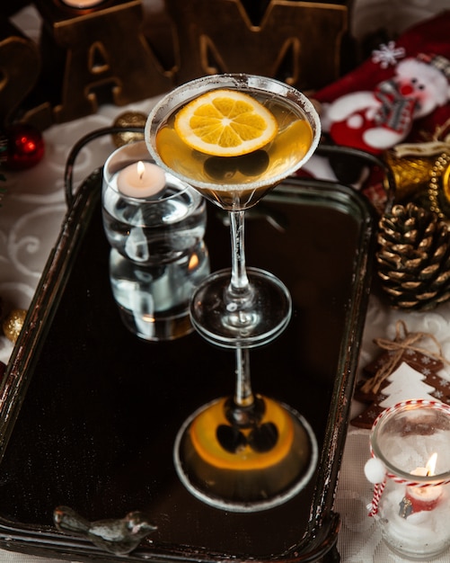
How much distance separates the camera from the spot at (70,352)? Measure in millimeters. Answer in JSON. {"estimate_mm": 953}
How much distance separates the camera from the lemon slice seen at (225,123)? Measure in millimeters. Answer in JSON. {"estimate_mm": 877}
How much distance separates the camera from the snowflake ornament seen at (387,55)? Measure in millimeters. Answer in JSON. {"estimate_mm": 1146}
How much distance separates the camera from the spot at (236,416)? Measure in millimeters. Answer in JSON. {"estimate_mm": 929}
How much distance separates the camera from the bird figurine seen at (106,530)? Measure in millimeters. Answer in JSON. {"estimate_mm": 824}
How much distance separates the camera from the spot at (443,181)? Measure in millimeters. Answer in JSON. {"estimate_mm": 999}
